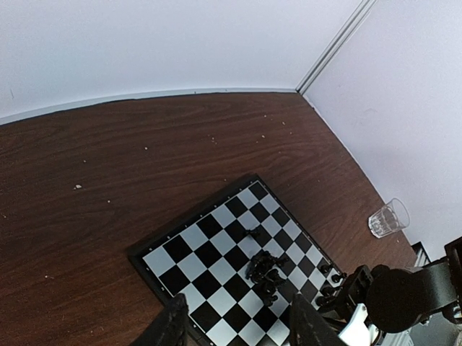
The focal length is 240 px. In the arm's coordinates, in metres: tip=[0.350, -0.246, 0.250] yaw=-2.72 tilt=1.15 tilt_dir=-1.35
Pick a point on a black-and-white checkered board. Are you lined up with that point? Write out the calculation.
Black-and-white checkered board: at (199, 261)
Where the gripper would land if lowered vertically: (162, 327)
Offset right in the image: about 0.038 m
Offset up in the image: about 0.097 m
Image right, in the arm's axes = (cos(yaw), sin(yaw)) = (cos(-2.72), sin(-2.72)) = (-0.912, -0.409)
Image up, in the arm's axes = (-sin(yaw), cos(yaw)) = (0.409, -0.912)
Move = offset right * image right + offset up * image up = 0.038 * (-0.912, -0.409) + 0.097 * (0.409, -0.912) = (0.005, -0.104) m
New position = tip + move = (0.350, -0.246) + (0.005, -0.104) = (0.355, -0.350) m
Distance to move = sqrt(0.005^2 + (-0.104)^2) = 0.104 m
Lined up (within 0.02 m)? 0.104 >= 0.02, so no
